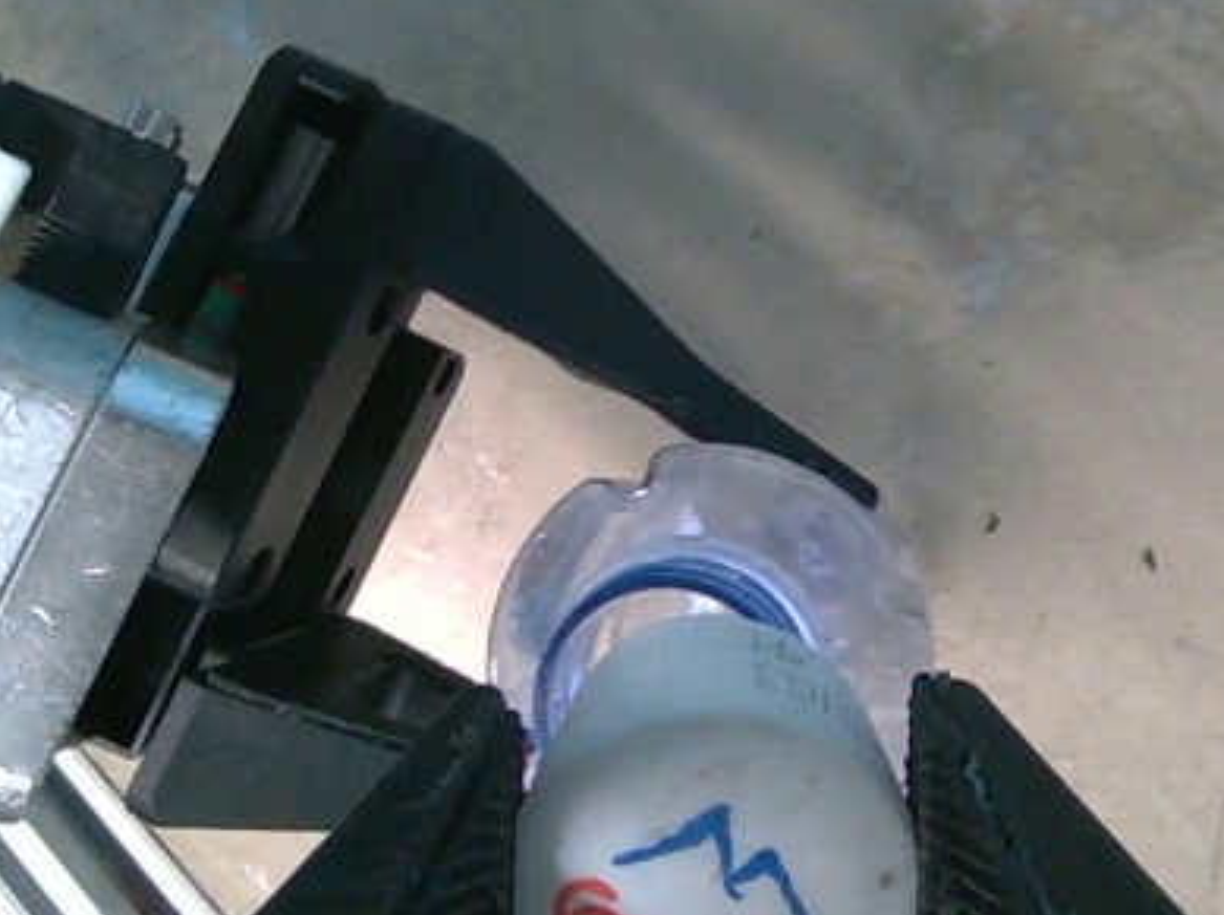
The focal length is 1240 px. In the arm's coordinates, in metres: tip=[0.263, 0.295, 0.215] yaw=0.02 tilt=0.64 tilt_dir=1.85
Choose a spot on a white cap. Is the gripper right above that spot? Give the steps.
White cap: at (715, 847)
Where the gripper would land: (718, 749)
Offset right in the picture ≈ 0.002 m
Offset up in the picture ≈ -0.004 m
Picture right, in the arm's axes = (cos(yaw), sin(yaw)) = (cos(0.02), sin(0.02)) = (1.000, 0.020)
Picture up, in the arm's axes = (-sin(yaw), cos(yaw)) = (-0.020, 1.000)
Move = offset right × picture right + offset up × picture up = 0.002 × (1.000, 0.020) + (-0.004) × (-0.020, 1.000) = (0.002, -0.004) m
Target = tip + move = (0.263, 0.295) + (0.002, -0.004) = (0.265, 0.291) m
Length of the move = √(0.002² + (-0.004)²) = 0.004 m
Lined up (within 0.02 m)? 0.004 < 0.02, so yes
